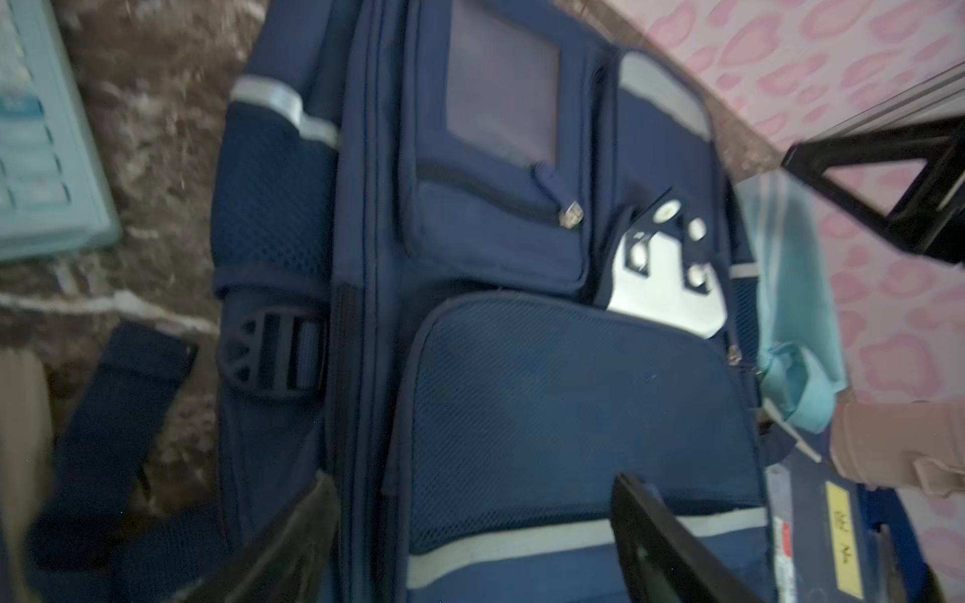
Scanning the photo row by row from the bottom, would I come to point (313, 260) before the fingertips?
No.
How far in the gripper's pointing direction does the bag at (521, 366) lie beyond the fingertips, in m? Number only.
0.061
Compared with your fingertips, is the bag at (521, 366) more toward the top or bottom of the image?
Top.
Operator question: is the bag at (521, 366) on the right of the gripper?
Yes.
